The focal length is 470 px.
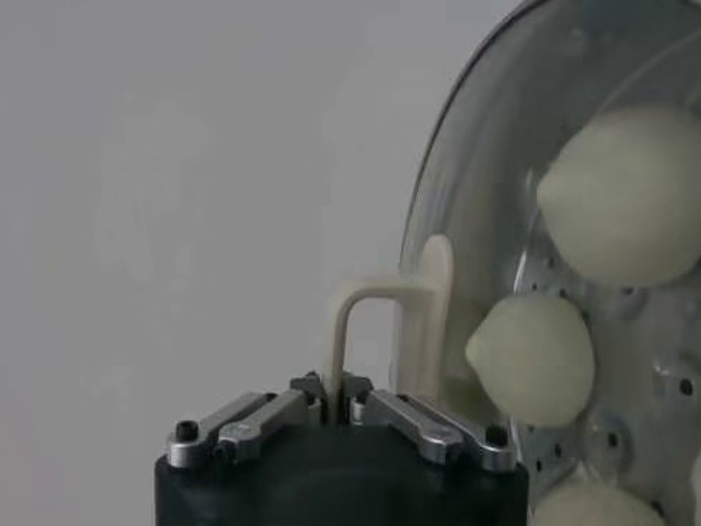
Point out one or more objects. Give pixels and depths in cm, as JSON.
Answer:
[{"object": "baozi", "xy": [636, 195], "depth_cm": 18.8}]

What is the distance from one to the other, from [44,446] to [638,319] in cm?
51.3

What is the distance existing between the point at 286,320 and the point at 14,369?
26.7 cm

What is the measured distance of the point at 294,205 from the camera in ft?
1.47

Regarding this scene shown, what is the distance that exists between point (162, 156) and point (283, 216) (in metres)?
0.12

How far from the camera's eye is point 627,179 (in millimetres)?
189

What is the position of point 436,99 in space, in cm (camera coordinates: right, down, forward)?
(8.1, -15.6, 45.7)

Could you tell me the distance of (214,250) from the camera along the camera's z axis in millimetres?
440

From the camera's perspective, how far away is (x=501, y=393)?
25.0cm

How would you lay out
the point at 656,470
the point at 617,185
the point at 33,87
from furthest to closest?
the point at 33,87, the point at 656,470, the point at 617,185

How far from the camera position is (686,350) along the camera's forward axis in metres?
0.20

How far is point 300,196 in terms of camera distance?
0.45m

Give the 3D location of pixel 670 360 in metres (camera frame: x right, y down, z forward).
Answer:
(0.134, 0.041, 0.207)

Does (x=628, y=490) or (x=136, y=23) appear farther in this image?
(x=136, y=23)

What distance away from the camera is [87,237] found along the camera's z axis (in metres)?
0.42

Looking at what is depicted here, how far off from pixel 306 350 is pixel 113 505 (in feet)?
0.86

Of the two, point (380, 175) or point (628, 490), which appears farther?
point (380, 175)

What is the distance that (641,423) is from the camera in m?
0.22
